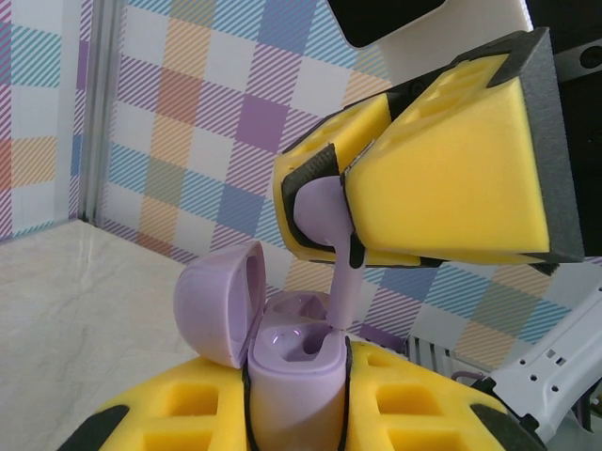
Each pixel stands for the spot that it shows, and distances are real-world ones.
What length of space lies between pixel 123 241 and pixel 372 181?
760 millimetres

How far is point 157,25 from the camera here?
0.682 meters

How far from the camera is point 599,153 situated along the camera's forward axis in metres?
0.103

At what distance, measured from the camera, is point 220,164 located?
2.390 ft

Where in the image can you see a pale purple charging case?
(292,362)

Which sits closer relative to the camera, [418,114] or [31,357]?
[418,114]

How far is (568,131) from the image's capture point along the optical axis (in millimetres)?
108

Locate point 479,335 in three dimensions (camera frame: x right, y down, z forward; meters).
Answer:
(0.342, 0.204, 0.684)

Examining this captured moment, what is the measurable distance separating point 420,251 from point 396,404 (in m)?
0.029

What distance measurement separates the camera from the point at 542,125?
0.074 metres

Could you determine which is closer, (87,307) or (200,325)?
(200,325)

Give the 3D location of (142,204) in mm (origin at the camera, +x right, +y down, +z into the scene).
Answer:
(-334, -49, 802)

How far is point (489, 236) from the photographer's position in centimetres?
6.9

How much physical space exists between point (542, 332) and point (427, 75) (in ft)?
2.301

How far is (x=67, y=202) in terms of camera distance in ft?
2.537

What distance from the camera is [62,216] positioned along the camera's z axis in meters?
0.775

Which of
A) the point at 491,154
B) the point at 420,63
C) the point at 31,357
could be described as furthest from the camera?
the point at 31,357

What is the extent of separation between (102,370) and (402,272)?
506 mm
